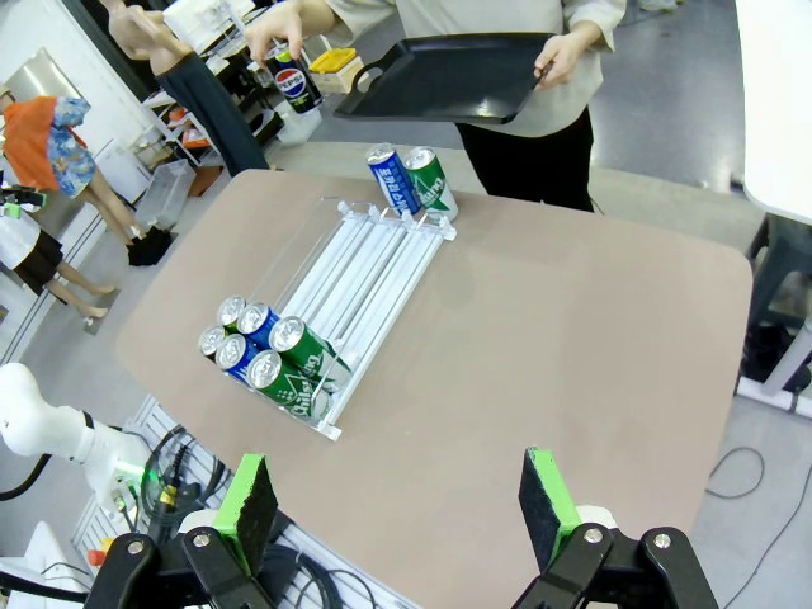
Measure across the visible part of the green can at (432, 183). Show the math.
Real size ~ 5.0 cm
Endpoints: (417, 191), (446, 178)
Size in pixels = sqrt((446 - 417)**2 + (191 - 178)**2) = 32 px
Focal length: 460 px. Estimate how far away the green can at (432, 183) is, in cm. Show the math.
Depth = focal length * real size / size in pixels = 460 * 5.0 / 32 = 71.9 cm
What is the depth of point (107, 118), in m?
3.221
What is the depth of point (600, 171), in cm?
187.4
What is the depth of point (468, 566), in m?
0.472
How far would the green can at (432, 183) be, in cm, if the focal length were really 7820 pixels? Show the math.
Depth = focal length * real size / size in pixels = 7820 * 5.0 / 32 = 1221.9 cm
